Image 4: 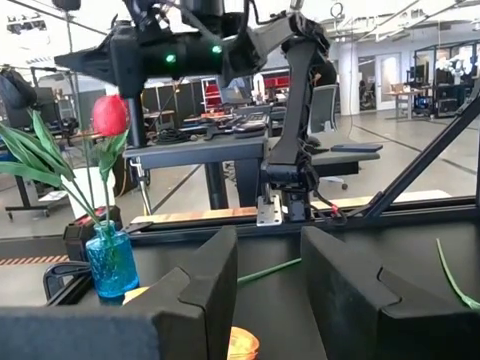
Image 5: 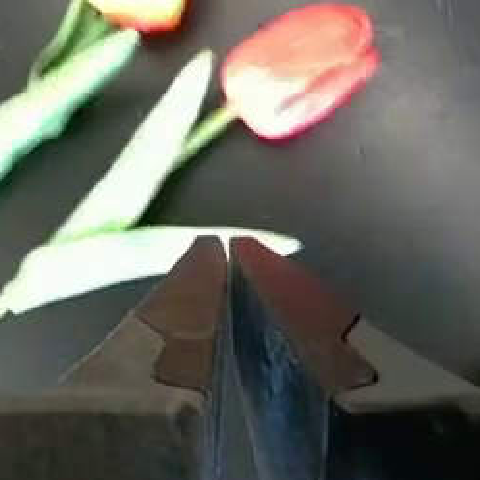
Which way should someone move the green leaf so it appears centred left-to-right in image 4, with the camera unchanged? right
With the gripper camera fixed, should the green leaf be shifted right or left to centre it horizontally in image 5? right
